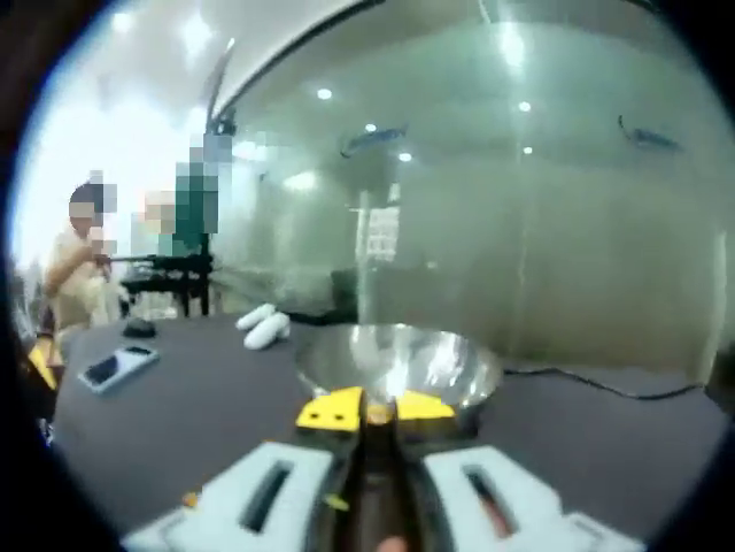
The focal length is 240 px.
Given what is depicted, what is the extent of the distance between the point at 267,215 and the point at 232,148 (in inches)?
31.70

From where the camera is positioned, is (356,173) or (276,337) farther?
(356,173)

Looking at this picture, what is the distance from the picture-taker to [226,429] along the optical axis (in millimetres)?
180

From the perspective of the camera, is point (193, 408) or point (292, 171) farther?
point (292, 171)

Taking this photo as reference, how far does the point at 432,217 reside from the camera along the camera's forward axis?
548 millimetres

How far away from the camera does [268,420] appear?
216mm

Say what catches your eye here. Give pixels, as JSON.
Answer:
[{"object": "cable", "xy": [597, 385]}, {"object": "candy", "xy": [378, 413]}]

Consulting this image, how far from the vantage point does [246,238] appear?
108.8cm

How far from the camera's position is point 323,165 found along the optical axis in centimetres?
74.2

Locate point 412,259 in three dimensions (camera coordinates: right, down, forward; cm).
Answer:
(8.4, -4.6, 58.7)

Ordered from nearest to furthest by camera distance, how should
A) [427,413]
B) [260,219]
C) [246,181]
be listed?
1. [427,413]
2. [260,219]
3. [246,181]

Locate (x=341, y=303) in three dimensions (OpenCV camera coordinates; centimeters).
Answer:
(-11.2, 7.6, 73.1)

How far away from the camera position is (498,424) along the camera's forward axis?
223 millimetres

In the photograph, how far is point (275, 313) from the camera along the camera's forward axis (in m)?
0.554

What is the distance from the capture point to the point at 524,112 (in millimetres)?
383

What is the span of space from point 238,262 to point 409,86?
45.71 inches

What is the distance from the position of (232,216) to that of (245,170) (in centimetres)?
28.3

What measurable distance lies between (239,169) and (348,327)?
137.2 centimetres
